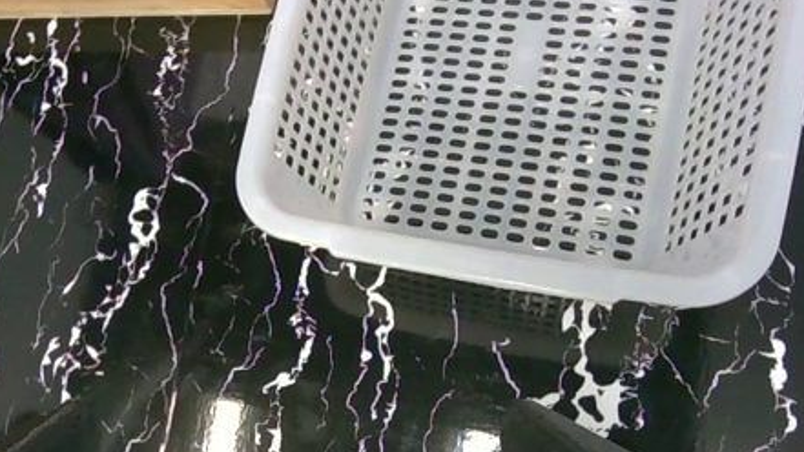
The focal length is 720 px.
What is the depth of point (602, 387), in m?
0.421
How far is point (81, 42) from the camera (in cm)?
56.7
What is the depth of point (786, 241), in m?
0.410
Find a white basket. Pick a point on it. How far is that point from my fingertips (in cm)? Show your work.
Where the fingertips would meet: pixel (297, 412), depth: about 14.9 cm
White basket: pixel (531, 84), depth: about 46.0 cm
Ahead = object depth - fingertip depth = 46.0 - 14.9 = 31.1 cm
Right of the fingertips: about 14.7 cm
Down from the fingertips: about -17.1 cm
Straight-line distance = sqrt(ahead^2 + right^2 + down^2) = sqrt(31.1^2 + 14.7^2 + (-17.1)^2) = 38.4 cm
